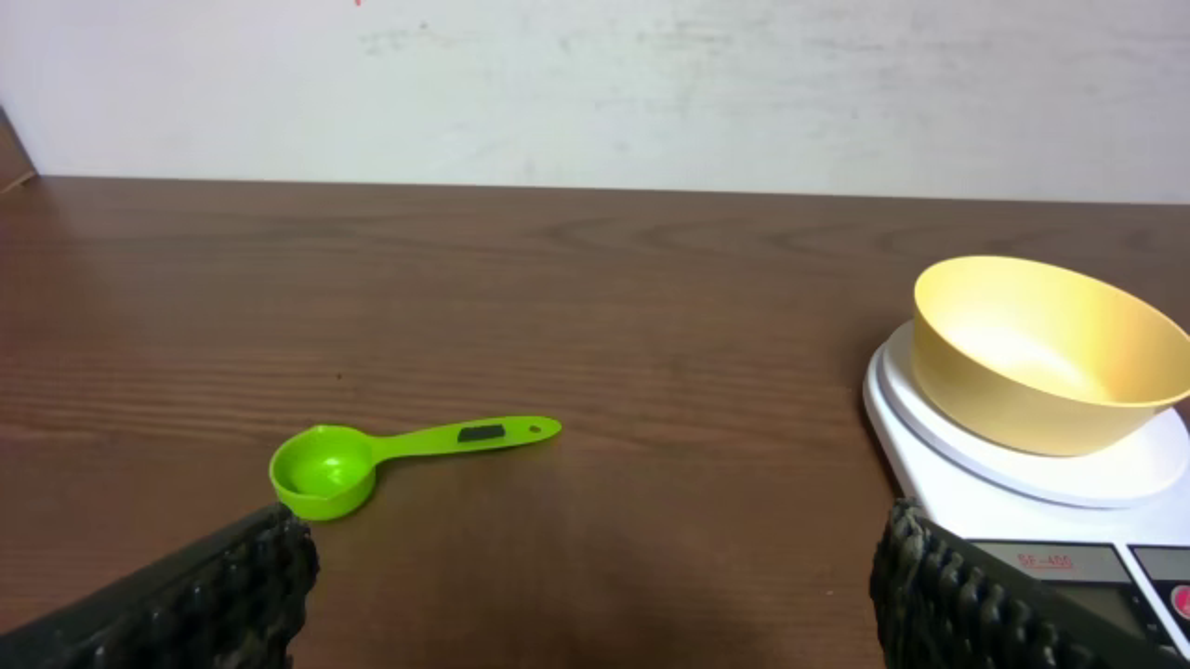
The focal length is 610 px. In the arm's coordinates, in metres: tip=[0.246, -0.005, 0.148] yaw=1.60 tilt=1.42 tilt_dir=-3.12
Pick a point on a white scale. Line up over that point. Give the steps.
White scale: at (1081, 519)
Going straight down, the gripper lands: below the picture
Offset right in the picture ≈ 0.216 m
Offset up in the picture ≈ 0.111 m
Picture right, in the arm's axes = (cos(yaw), sin(yaw)) = (cos(1.60), sin(1.60)) = (-0.029, 1.000)
Picture up, in the arm's axes = (-sin(yaw), cos(yaw)) = (-1.000, -0.029)
Move = offset right × picture right + offset up × picture up = 0.216 × (-0.029, 1.000) + 0.111 × (-1.000, -0.029) = (-0.117, 0.213) m
Goal = tip + move = (0.246, -0.005) + (-0.117, 0.213) = (0.129, 0.208) m
Length of the move = √((-0.117)² + 0.213²) = 0.243 m
Already lined up (within 0.02 m)? 0.243 ≥ 0.02, so no
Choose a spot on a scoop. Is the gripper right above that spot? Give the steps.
Scoop: at (324, 463)
Going straight down, the gripper lands: below the picture
Offset right in the picture ≈ -0.129 m
Offset up in the picture ≈ 0.142 m
Picture right, in the arm's axes = (cos(yaw), sin(yaw)) = (cos(1.60), sin(1.60)) = (-0.029, 1.000)
Picture up, in the arm's axes = (-sin(yaw), cos(yaw)) = (-1.000, -0.029)
Move = offset right × picture right + offset up × picture up = -0.129 × (-0.029, 1.000) + 0.142 × (-1.000, -0.029) = (-0.138, -0.133) m
Goal = tip + move = (0.246, -0.005) + (-0.138, -0.133) = (0.108, -0.138) m
Length of the move = √((-0.138)² + (-0.133)²) = 0.192 m
Lined up (within 0.02 m)? 0.192 ≥ 0.02, so no
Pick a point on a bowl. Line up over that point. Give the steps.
Bowl: at (1051, 361)
Going straight down, the gripper lands: below the picture
Offset right in the picture ≈ 0.244 m
Offset up in the picture ≈ 0.195 m
Picture right, in the arm's axes = (cos(yaw), sin(yaw)) = (cos(1.60), sin(1.60)) = (-0.029, 1.000)
Picture up, in the arm's axes = (-sin(yaw), cos(yaw)) = (-1.000, -0.029)
Move = offset right × picture right + offset up × picture up = 0.244 × (-0.029, 1.000) + 0.195 × (-1.000, -0.029) = (-0.202, 0.238) m
Goal = tip + move = (0.246, -0.005) + (-0.202, 0.238) = (0.044, 0.233) m
Length of the move = √((-0.202)² + 0.238²) = 0.312 m
Already lined up (within 0.02 m)? 0.312 ≥ 0.02, so no
